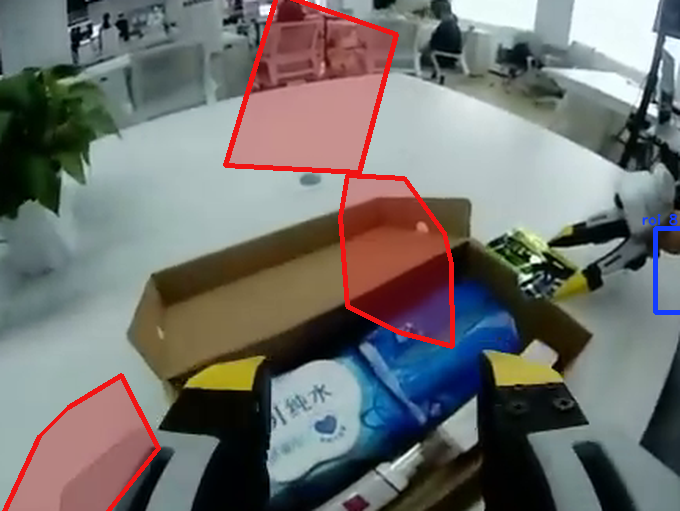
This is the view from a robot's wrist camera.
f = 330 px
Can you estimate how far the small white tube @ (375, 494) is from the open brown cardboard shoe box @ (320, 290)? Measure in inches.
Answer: 6.9 inches
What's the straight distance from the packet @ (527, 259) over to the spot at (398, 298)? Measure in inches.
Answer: 9.0 inches
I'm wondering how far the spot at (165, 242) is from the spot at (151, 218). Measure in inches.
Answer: 3.0 inches
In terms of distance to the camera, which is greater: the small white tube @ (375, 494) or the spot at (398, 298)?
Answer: the spot at (398, 298)
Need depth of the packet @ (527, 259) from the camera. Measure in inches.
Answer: 15.6 inches
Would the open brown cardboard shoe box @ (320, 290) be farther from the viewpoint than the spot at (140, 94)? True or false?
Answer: false
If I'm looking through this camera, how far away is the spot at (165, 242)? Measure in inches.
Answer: 17.1 inches
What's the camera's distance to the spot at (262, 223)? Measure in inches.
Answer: 18.3 inches
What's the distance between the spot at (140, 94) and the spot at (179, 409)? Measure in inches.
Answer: 74.7 inches
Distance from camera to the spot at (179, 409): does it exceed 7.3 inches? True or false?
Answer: false
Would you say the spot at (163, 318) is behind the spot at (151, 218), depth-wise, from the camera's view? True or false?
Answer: false
